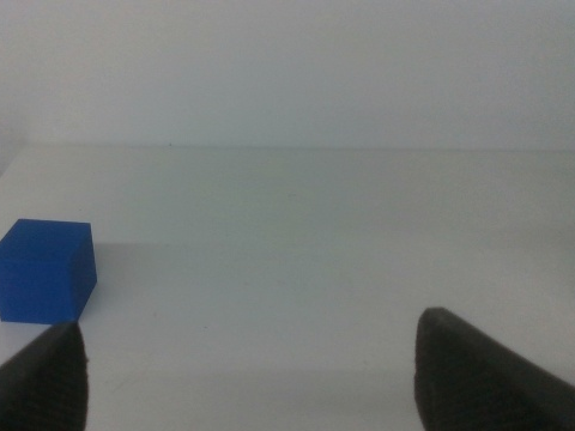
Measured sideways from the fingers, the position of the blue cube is 129 mm to the left.
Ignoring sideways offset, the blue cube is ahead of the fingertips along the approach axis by 209 mm.
